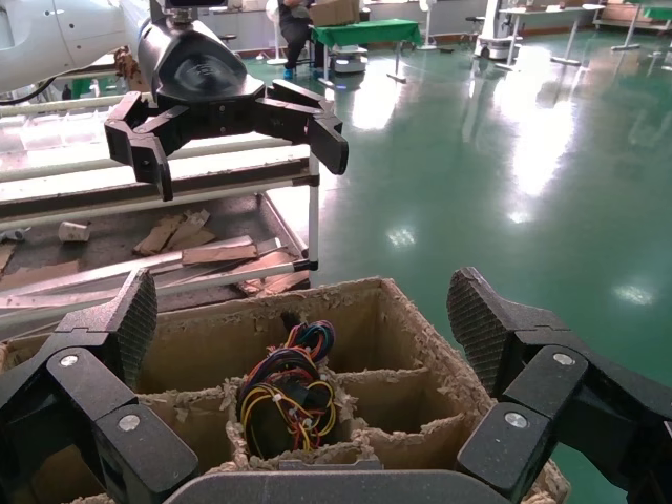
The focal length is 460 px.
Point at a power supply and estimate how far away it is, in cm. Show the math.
Pixel: (289, 394)
Edges: (236, 393), (332, 386)
Size in pixels = √((332 - 236)² + (393 - 386)²) = 96 px
Physical size ≈ 8.4 cm
Depth = focal length · physical size / size in pixels = 460 · 8.4 / 96 = 40.2 cm
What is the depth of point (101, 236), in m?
1.644
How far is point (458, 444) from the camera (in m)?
0.375
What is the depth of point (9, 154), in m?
1.269
